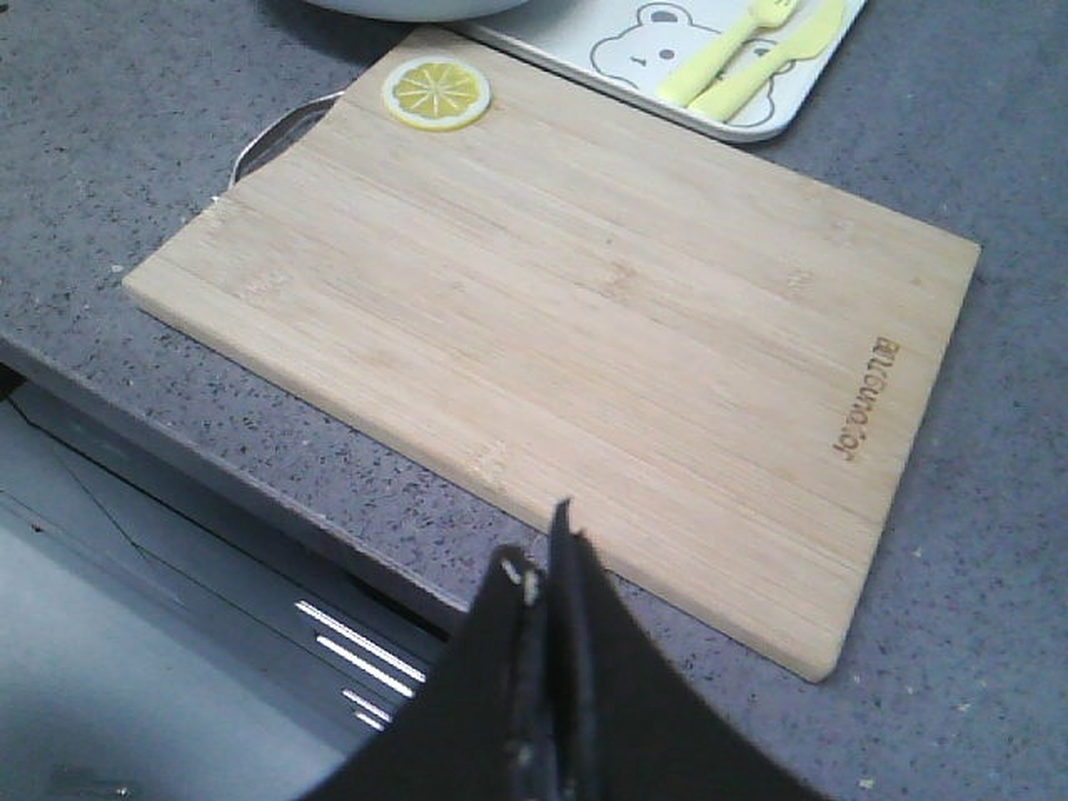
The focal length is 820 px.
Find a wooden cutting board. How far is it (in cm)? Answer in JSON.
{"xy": [564, 296], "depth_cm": 37.5}
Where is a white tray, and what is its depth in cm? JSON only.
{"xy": [618, 45], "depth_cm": 50.2}
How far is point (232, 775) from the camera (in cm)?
94.4
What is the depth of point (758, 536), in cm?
31.4
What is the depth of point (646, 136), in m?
0.439
